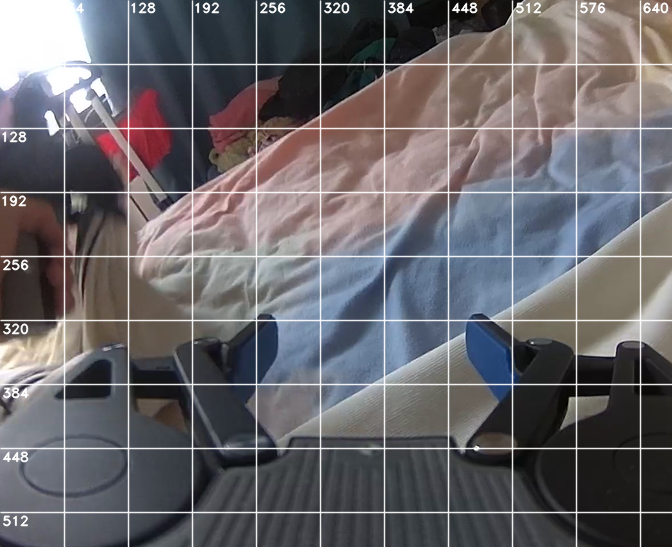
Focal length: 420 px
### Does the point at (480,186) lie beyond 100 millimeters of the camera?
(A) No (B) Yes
(B) Yes

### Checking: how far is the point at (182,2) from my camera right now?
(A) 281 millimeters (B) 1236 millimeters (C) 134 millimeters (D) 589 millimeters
(B) 1236 millimeters

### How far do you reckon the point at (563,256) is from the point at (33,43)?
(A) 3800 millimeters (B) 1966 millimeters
(B) 1966 millimeters

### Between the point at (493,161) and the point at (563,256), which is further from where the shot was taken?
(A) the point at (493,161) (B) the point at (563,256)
(A) the point at (493,161)

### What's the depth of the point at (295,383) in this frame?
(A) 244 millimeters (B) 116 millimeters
(A) 244 millimeters

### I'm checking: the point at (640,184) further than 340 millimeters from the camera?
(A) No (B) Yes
(A) No

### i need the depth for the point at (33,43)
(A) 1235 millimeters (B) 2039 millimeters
(A) 1235 millimeters

